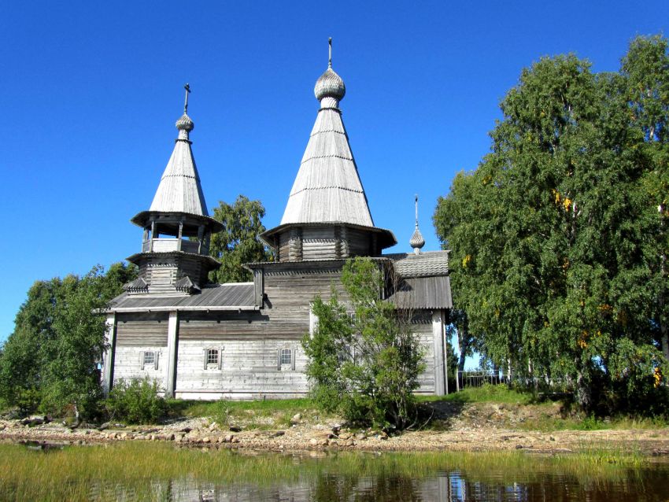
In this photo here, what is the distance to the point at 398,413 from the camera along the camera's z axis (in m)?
18.8

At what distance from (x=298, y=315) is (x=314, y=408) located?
431 cm

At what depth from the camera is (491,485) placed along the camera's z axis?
1047 centimetres

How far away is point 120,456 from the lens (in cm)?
1345

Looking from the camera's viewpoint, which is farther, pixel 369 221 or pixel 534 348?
pixel 369 221

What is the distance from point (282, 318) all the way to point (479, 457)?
12.4m

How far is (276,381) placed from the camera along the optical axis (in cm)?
2403

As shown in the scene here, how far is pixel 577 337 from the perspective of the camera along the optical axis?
1739 centimetres

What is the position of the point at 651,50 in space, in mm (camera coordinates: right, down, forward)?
(12829, -8112, 22688)

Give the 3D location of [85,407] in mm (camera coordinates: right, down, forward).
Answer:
(-9588, 6044, 21562)

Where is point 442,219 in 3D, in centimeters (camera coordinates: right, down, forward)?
(653, -187, 3378)

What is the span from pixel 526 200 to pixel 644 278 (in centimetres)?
445

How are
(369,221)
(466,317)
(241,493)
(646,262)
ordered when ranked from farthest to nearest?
1. (466,317)
2. (369,221)
3. (646,262)
4. (241,493)

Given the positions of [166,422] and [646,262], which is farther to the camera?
[166,422]

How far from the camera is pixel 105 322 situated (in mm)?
23172

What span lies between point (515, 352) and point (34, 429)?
18.3m

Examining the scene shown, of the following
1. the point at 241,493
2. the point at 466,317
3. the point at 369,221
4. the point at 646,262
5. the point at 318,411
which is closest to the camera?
the point at 241,493

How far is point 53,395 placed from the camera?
20.7 m

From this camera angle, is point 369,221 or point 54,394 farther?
point 369,221

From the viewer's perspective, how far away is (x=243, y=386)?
2427cm

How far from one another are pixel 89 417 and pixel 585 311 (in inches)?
728

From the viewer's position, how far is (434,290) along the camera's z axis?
78.9 feet

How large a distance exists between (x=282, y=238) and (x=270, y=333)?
451cm
